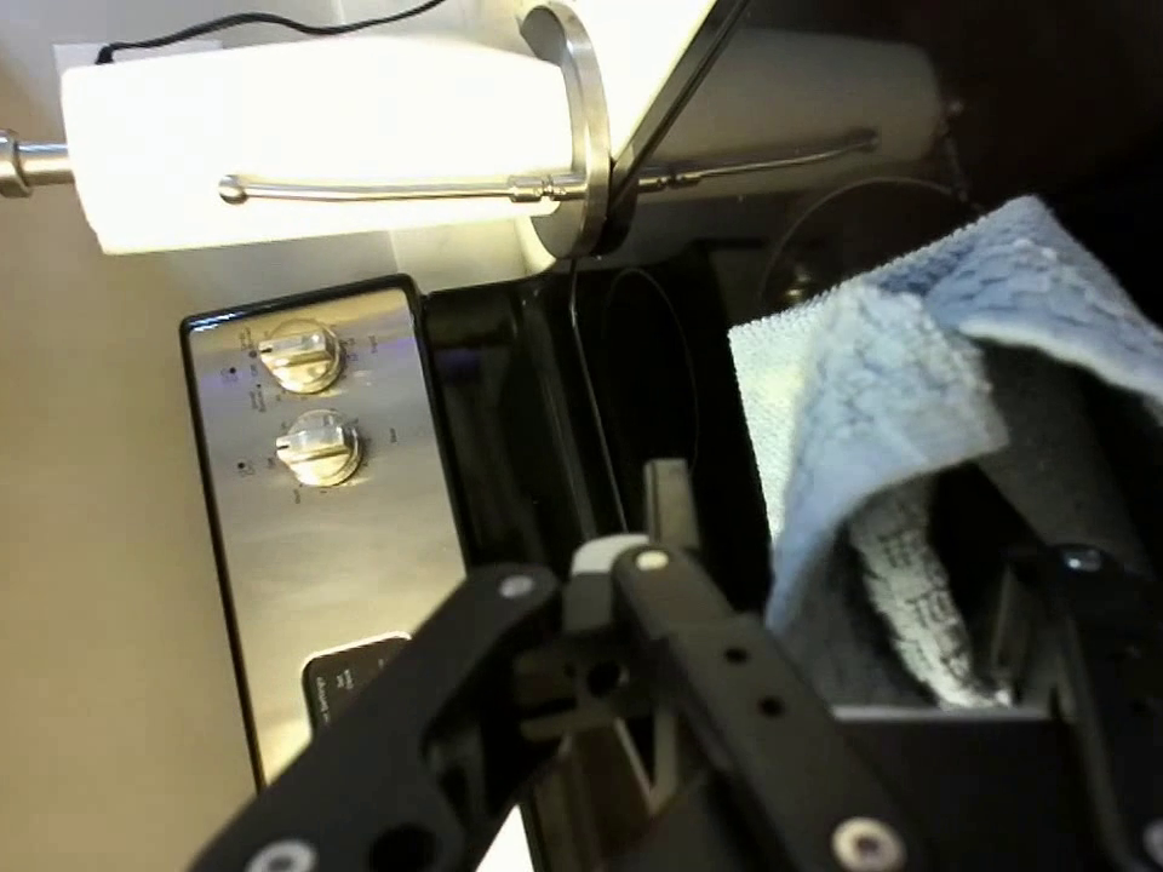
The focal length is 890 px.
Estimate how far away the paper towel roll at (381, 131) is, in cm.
50.2
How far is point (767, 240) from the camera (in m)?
0.41
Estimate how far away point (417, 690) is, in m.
0.10
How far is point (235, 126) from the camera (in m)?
0.50
